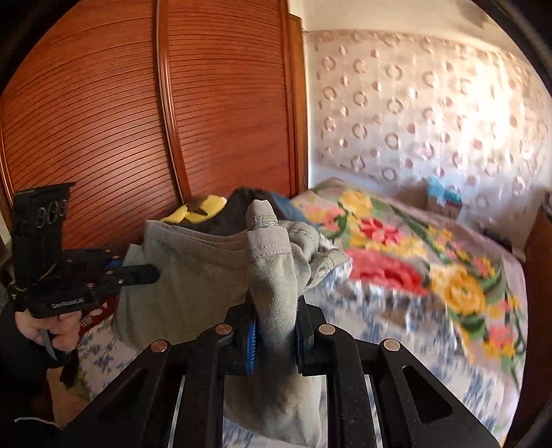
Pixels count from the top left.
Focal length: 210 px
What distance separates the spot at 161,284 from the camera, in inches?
Maybe 7.0in.
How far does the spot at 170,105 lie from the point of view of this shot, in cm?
Maybe 60.1cm.
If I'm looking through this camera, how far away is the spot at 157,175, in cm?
I'd estimate 69.7cm.
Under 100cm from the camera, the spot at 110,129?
yes
